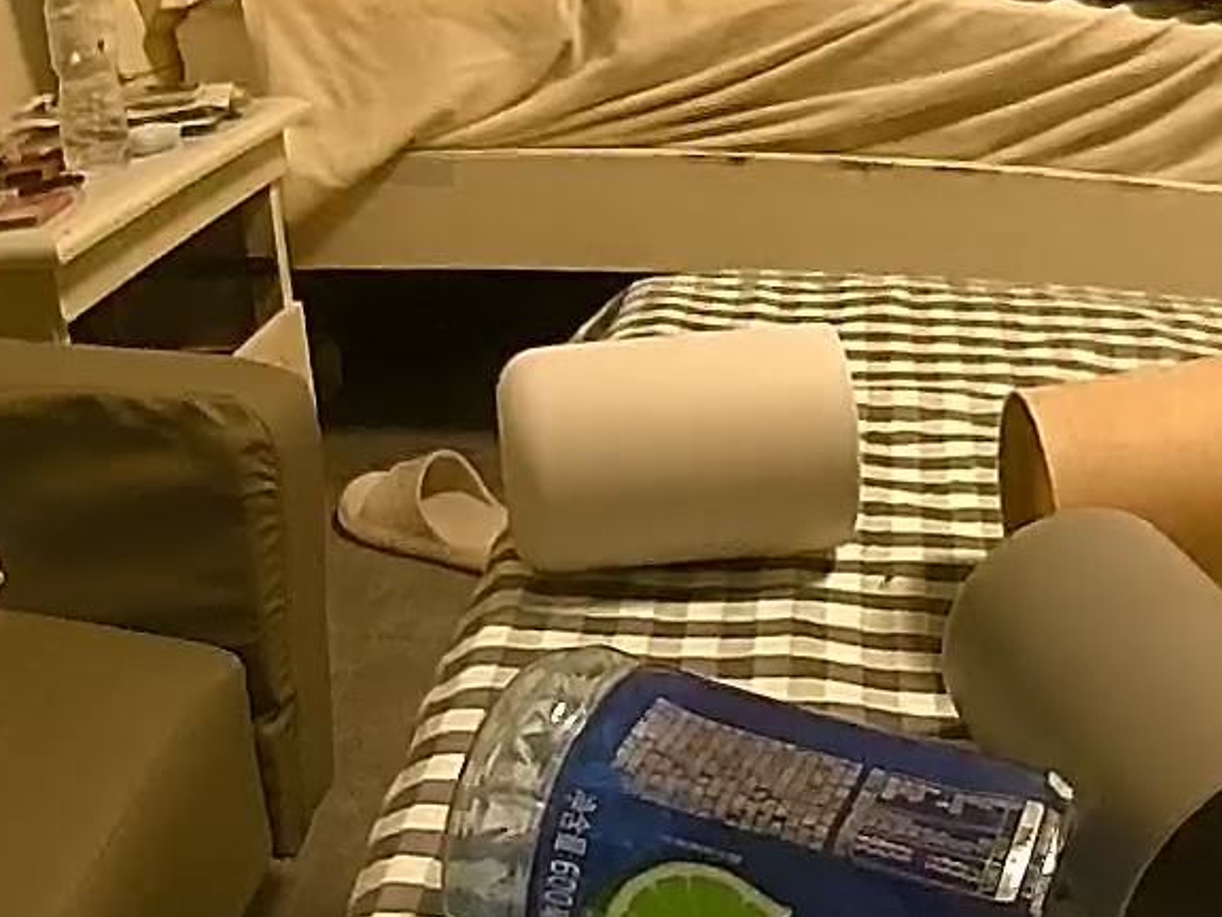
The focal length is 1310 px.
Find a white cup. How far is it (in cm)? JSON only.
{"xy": [686, 442], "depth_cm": 36.7}
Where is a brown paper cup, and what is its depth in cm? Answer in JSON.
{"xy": [1191, 465], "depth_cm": 32.8}
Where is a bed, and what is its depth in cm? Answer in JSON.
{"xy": [957, 64], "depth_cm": 125.1}
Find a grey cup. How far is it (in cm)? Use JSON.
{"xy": [1161, 773], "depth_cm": 23.8}
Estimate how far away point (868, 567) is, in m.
0.40
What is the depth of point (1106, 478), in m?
0.33
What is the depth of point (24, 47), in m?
1.26
